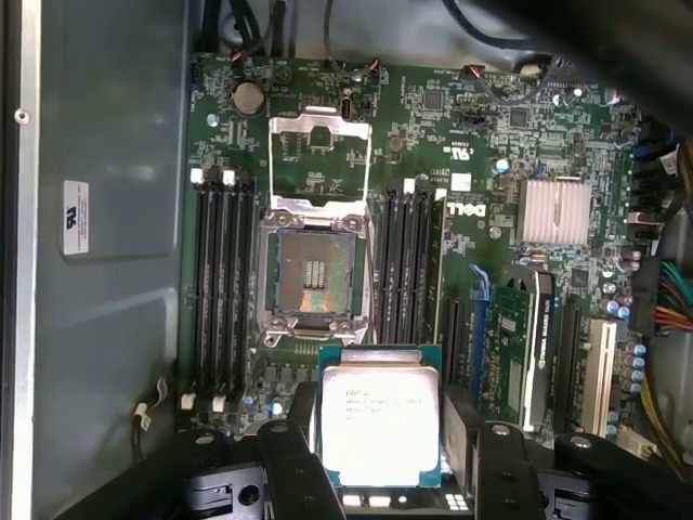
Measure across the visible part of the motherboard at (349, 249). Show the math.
Physical size ≈ 30.5 cm
Opposite edges: (183, 243), (636, 261)
Apparent size = √((636 − 183)² + (261 − 243)²) = 453 px
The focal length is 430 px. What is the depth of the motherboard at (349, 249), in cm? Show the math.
Depth = focal length × physical size ÷ apparent size = 430 × 30.5 ÷ 453 = 29.0 cm
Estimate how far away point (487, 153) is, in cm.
28.8
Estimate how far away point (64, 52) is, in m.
0.16
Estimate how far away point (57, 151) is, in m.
0.16
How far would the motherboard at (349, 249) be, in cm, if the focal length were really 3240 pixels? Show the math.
Depth = focal length × physical size ÷ apparent size = 3240 × 30.5 ÷ 453 = 218.1 cm
